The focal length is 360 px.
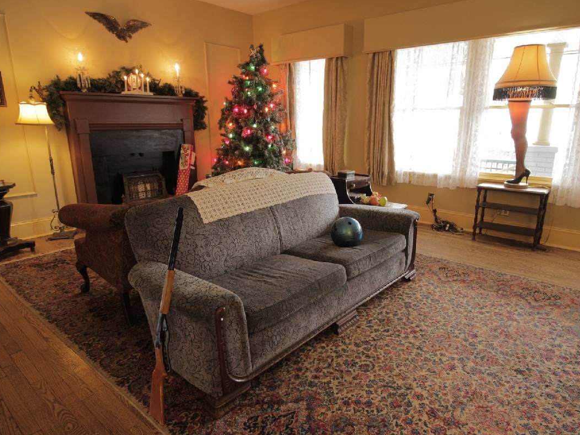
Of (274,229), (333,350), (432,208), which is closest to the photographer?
(333,350)

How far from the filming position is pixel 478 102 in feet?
13.3

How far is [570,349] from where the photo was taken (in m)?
2.09

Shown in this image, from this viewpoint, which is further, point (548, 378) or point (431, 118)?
point (431, 118)

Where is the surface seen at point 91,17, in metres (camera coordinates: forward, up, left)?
(4.65, 2.50, 2.47)

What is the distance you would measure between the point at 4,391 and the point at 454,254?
12.1 feet

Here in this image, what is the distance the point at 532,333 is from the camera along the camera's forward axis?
2.26 metres

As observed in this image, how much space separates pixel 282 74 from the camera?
235 inches

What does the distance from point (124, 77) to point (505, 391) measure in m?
5.19

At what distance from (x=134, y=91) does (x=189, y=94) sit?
874mm

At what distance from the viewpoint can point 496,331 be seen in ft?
7.53

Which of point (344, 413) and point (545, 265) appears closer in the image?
point (344, 413)

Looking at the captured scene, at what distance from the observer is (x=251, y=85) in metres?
4.86

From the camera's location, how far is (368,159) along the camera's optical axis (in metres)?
5.10

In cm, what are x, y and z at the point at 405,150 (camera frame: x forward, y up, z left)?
(481, 91, -157)

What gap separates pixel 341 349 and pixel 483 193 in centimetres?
312

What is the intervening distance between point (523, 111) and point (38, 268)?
5046 millimetres

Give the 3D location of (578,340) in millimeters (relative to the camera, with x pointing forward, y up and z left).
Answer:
(2169, -771, -1813)

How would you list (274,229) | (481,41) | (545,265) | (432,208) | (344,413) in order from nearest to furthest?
(344,413)
(274,229)
(545,265)
(481,41)
(432,208)

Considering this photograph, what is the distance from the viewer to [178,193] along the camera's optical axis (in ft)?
18.4

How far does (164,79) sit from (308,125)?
2259mm

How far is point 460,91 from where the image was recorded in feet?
13.8

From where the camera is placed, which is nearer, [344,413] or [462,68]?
[344,413]
